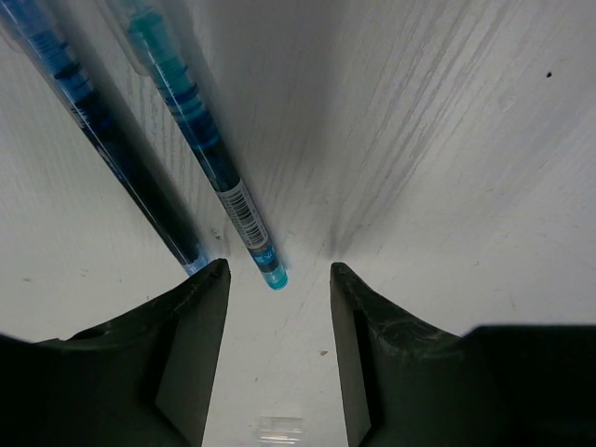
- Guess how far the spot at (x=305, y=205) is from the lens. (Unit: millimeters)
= 133
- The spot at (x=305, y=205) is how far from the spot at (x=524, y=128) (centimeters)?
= 7.2
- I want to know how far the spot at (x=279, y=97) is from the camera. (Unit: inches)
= 4.0
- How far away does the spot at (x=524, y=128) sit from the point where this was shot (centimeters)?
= 10.7
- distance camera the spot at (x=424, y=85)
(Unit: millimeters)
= 98
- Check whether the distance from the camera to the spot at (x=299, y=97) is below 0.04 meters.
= No.
